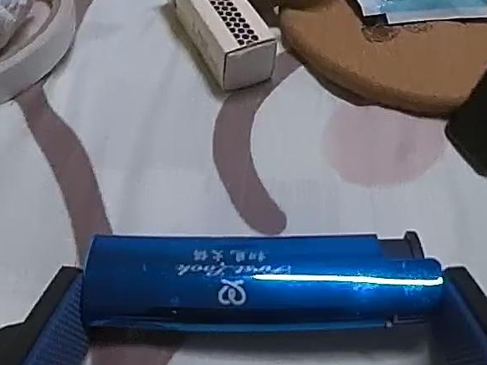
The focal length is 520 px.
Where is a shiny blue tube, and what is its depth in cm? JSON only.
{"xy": [326, 281], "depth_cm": 10.6}
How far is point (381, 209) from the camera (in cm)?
14.2
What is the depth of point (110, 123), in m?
0.151
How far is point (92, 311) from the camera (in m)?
0.104
